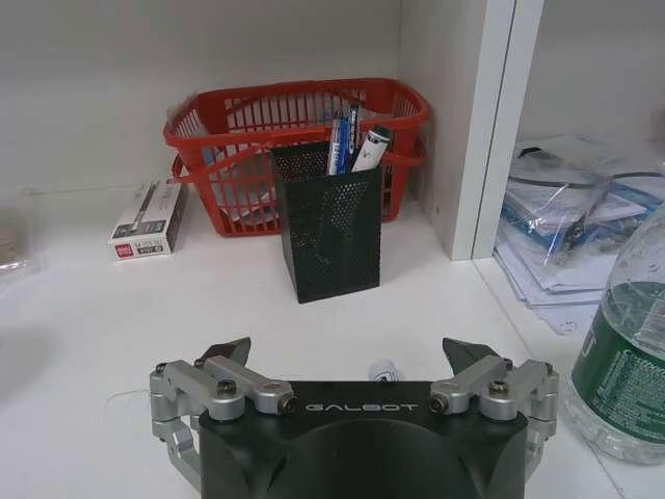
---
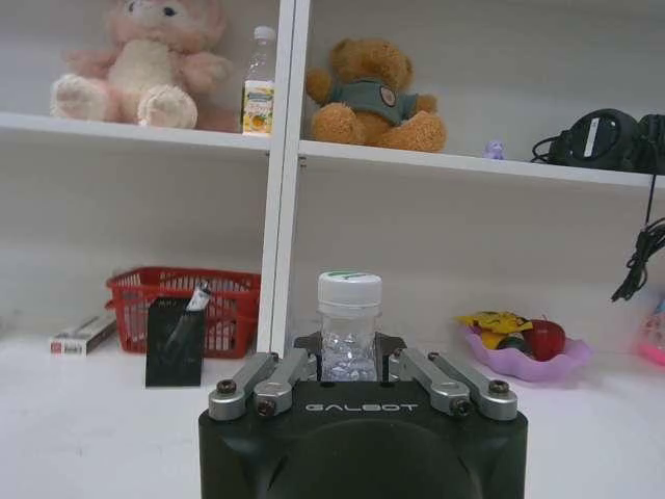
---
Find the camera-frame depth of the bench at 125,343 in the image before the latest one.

Looks like 31.3 centimeters.

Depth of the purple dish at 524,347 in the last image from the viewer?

It's 68.6 centimeters away.

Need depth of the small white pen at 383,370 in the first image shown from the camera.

26.6 centimeters, roughly.

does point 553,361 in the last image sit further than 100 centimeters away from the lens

No.

